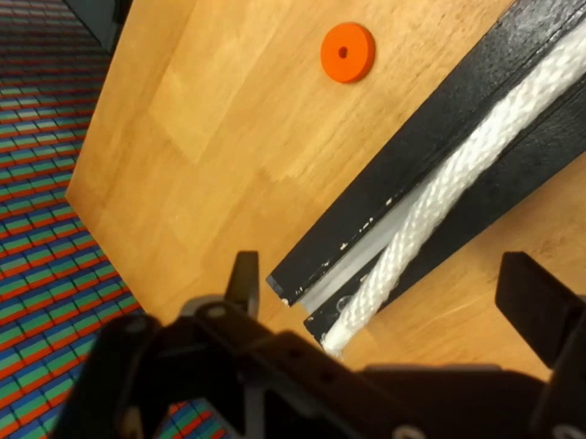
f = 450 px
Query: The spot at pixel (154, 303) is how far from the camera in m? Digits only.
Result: 0.537
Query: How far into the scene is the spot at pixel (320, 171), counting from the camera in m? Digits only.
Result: 0.348
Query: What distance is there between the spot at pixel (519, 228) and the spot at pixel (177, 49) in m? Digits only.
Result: 0.317
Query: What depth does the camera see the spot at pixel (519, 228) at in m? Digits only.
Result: 0.275
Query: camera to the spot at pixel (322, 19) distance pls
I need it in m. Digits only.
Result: 0.314
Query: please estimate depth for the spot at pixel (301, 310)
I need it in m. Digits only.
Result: 0.401
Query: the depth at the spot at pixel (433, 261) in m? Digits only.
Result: 0.251
